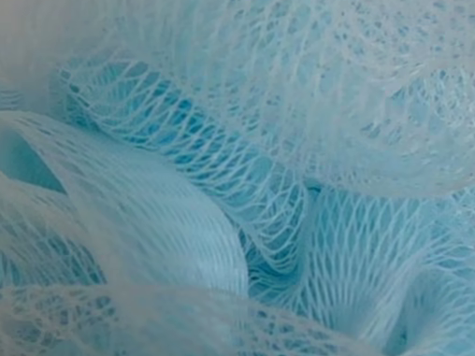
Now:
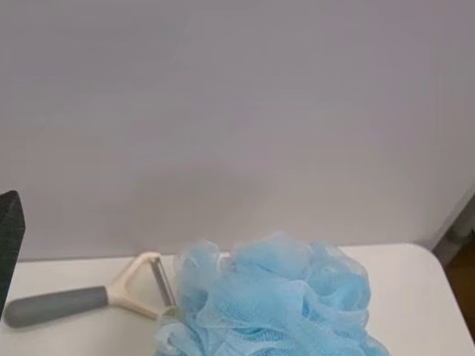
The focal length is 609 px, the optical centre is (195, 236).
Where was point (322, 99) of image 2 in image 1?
out of view
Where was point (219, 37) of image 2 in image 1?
out of view
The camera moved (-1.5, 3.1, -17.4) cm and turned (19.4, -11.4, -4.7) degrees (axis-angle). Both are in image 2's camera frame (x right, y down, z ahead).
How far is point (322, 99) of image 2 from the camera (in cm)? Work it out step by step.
Match in image 1: out of view, so can't triangulate
Depth ≈ 44.6 cm
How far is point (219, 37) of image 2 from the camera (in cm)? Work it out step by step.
Match in image 1: out of view, so can't triangulate
Depth ≈ 38.8 cm
